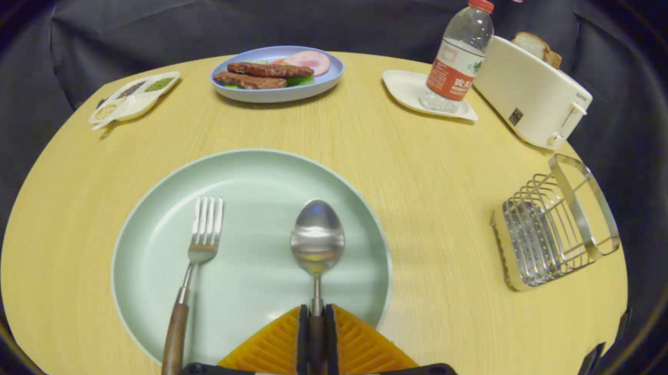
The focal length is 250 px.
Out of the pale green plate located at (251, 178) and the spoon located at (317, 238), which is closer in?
the spoon
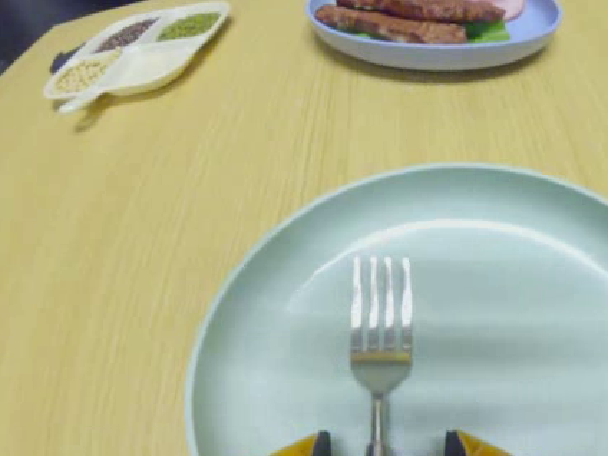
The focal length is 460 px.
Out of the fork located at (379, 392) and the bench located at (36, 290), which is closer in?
the fork
